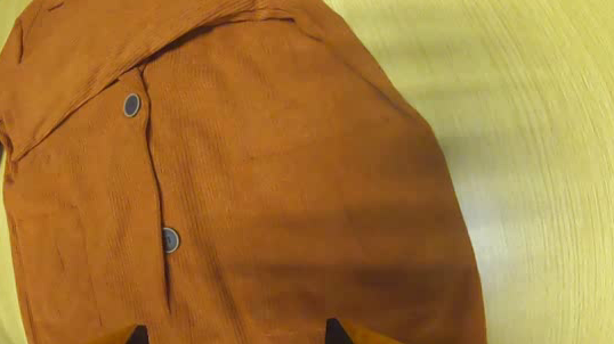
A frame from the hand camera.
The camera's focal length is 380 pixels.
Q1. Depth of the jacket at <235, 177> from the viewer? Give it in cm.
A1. Around 26.5 centimetres.

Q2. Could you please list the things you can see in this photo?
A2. I can see a buttoned garment on a pale wood-grain surface, with parts of the gripper at the bottom edge.

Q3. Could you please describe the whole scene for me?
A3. A rusty-orange ribbed garment with dark round buttons is laid out on a light yellowish wood-grain surface. Soft shadows fall across the fabric and the surface, and the tips of a gripper show at the bottom edge.

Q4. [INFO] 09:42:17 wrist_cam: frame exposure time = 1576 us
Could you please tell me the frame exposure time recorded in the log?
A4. The recorded frame exposure time is 1576 us.

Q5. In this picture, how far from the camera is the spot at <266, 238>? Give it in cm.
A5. Around 25.6 centimetres.

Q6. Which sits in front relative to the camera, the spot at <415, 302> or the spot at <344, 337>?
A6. The spot at <344, 337>.

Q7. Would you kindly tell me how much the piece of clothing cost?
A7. I'm sorry, but I can't tell the price of the clothing from a photo.

